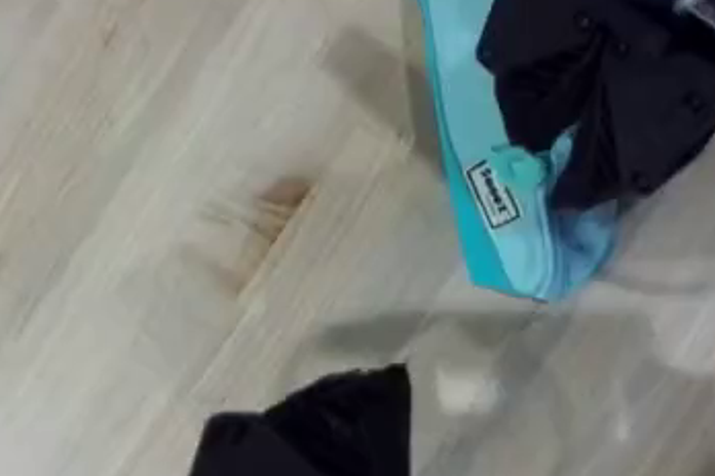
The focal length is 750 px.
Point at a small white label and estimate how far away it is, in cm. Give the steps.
Location: (496, 202)
Endpoints: (478, 165), (507, 222)
Span in the image = sqrt((507 - 478)**2 + (222 - 165)**2) = 64 px
Physical span ~ 3.0 cm
Depth = focal length * physical span / span in the image = 750 * 3.0 / 64 = 35.2 cm
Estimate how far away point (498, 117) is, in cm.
34.6
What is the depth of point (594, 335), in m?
0.399
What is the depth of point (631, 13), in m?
0.229
